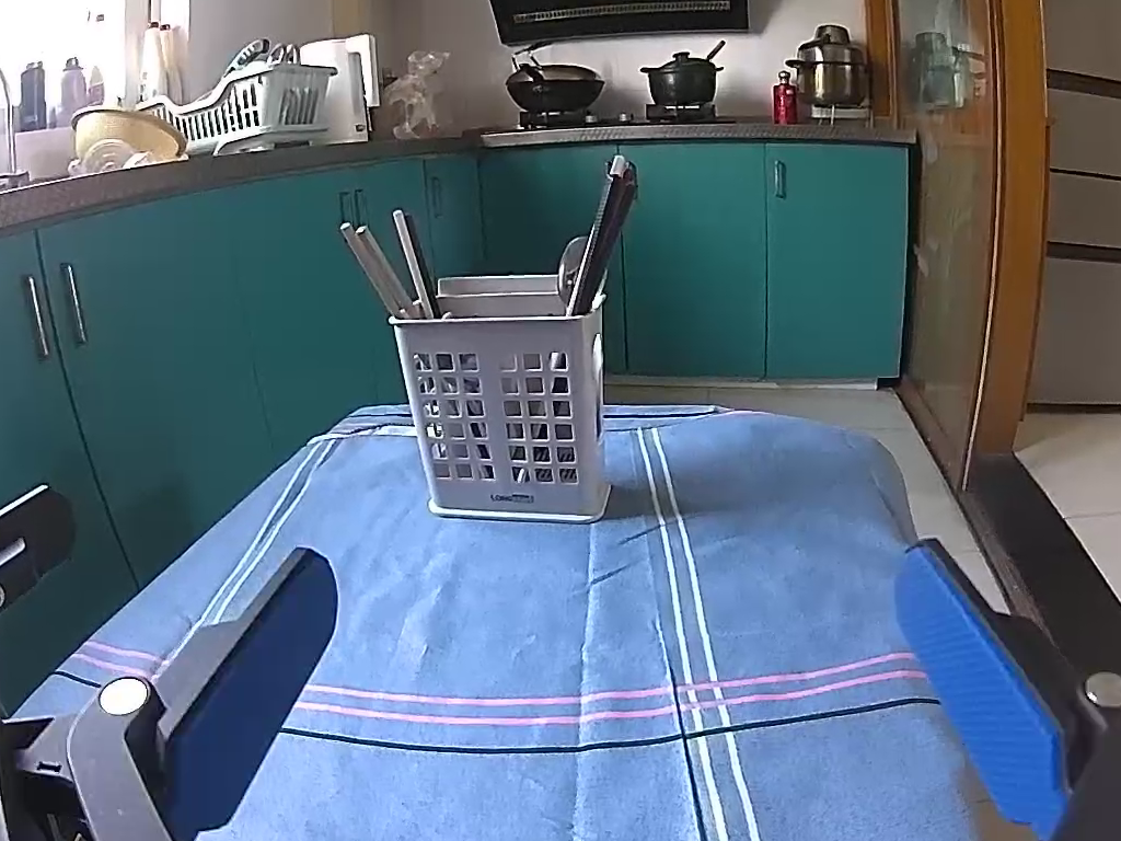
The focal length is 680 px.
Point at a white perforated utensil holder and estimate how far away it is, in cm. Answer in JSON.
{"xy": [505, 392], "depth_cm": 45.8}
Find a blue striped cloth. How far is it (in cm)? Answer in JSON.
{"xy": [565, 758], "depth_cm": 28.0}
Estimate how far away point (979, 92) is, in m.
1.222
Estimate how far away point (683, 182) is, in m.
1.875
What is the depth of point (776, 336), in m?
1.984
